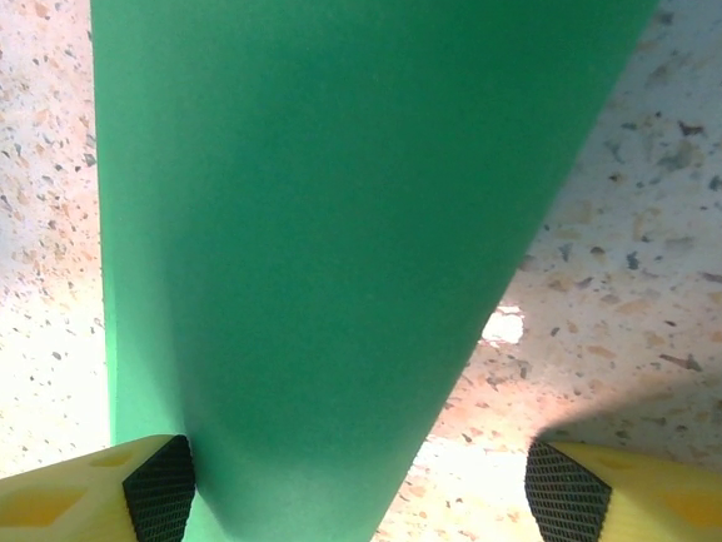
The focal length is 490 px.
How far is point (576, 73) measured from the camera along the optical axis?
0.195 feet

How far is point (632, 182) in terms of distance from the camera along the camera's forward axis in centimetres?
6.5

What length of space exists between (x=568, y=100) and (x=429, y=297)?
0.110ft

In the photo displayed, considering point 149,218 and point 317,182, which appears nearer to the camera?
point 317,182

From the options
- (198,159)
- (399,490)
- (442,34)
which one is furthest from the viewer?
(399,490)

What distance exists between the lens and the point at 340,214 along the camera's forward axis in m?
0.076

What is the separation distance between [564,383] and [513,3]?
0.058 meters

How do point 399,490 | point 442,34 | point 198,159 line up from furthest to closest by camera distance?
point 399,490, point 198,159, point 442,34

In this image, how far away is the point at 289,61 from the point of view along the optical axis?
0.070 m

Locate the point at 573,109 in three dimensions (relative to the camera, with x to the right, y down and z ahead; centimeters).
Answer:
(2.7, -2.0, 6.2)

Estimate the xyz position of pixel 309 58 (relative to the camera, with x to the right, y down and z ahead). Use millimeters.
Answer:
(-7, -30, 69)

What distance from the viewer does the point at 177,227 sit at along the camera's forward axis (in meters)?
0.093

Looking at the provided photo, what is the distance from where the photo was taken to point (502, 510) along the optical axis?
0.099m

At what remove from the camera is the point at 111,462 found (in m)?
0.076

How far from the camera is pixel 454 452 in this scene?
9.8cm

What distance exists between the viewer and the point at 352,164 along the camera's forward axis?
72 mm

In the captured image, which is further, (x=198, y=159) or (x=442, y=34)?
(x=198, y=159)

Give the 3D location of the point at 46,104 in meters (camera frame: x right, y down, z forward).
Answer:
(-0.067, -0.036, 0.104)

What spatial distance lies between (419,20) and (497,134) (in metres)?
0.017

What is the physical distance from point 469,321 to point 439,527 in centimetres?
5.8

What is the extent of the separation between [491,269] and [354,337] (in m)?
0.025

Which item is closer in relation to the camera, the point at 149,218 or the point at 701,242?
the point at 701,242

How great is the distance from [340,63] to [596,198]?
40 mm
